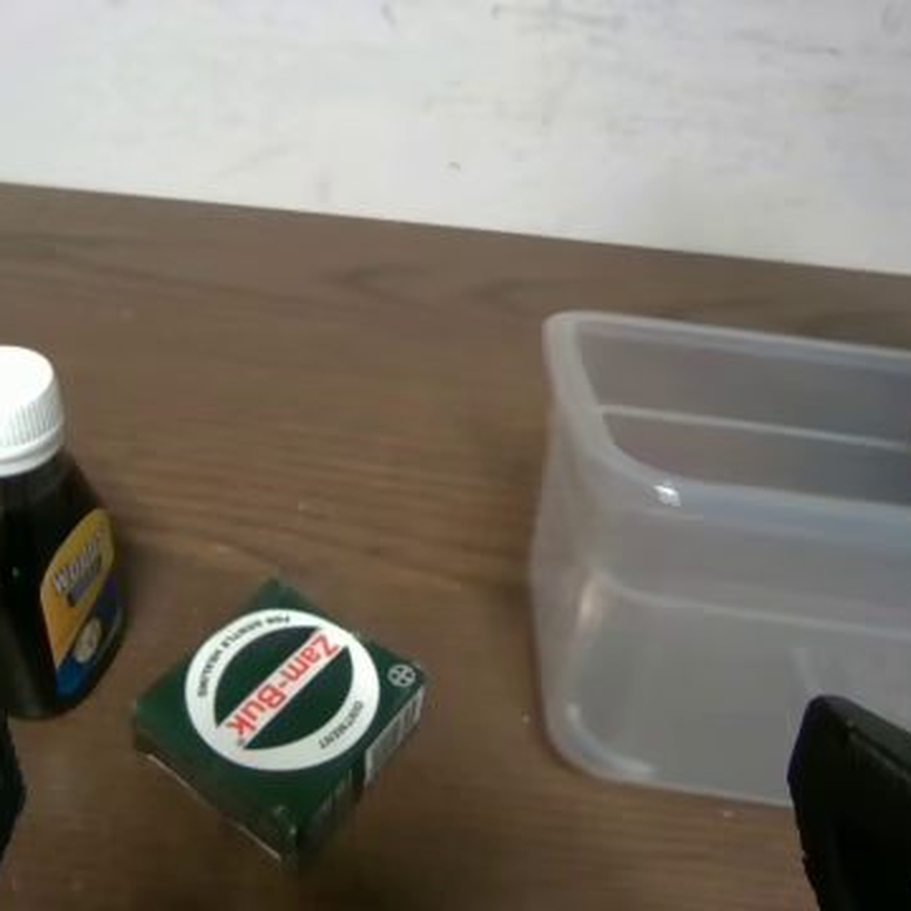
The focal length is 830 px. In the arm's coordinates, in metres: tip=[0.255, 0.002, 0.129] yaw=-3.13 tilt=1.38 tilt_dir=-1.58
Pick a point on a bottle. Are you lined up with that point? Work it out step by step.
Bottle: at (29, 547)
Spot straight below the gripper: below the picture
Gap right in the picture ≈ -0.085 m
Gap up in the picture ≈ 0.102 m
Picture right, in the arm's axes = (cos(yaw), sin(yaw)) = (cos(-3.13), sin(-3.13)) = (-1.000, -0.012)
Picture up, in the arm's axes = (-sin(yaw), cos(yaw)) = (0.012, -1.000)
Move = gap right × picture right + gap up × picture up = -0.085 × (-1.000, -0.012) + 0.102 × (0.012, -1.000) = (0.086, -0.101) m
Target = tip + move = (0.255, 0.002) + (0.086, -0.101) = (0.341, -0.099) m
Distance to move = √(0.086² + (-0.101)²) = 0.133 m
Lined up (within 0.02 m)? 0.133 ≥ 0.02, so no
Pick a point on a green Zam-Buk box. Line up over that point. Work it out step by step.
Green Zam-Buk box: at (274, 719)
Spot straight below the gripper: below the picture
Gap right in the picture ≈ -0.018 m
Gap up in the picture ≈ 0.084 m
Picture right, in the arm's axes = (cos(yaw), sin(yaw)) = (cos(-3.13), sin(-3.13)) = (-1.000, -0.012)
Picture up, in the arm's axes = (-sin(yaw), cos(yaw)) = (0.012, -1.000)
Move = gap right × picture right + gap up × picture up = -0.018 × (-1.000, -0.012) + 0.084 × (0.012, -1.000) = (0.019, -0.084) m
Target = tip + move = (0.255, 0.002) + (0.019, -0.084) = (0.274, -0.082) m
Distance to move = √(0.019² + (-0.084)²) = 0.086 m
Lined up before the move (within 0.02 m)? 0.086 ≥ 0.02, so no
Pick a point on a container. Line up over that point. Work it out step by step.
Container: at (765, 570)
Spot straight below the gripper: below the picture
Gap right in the picture ≈ 0.097 m
Gap up in the picture ≈ 0.085 m
Picture right, in the arm's axes = (cos(yaw), sin(yaw)) = (cos(-3.13), sin(-3.13)) = (-1.000, -0.012)
Picture up, in the arm's axes = (-sin(yaw), cos(yaw)) = (0.012, -1.000)
Move = gap right × picture right + gap up × picture up = 0.097 × (-1.000, -0.012) + 0.085 × (0.012, -1.000) = (-0.096, -0.086) m
Target = tip + move = (0.255, 0.002) + (-0.096, -0.086) = (0.159, -0.084) m
Distance to move = √((-0.096)² + (-0.086)²) = 0.129 m
Lined up before the move (within 0.02 m)? 0.129 ≥ 0.02, so no
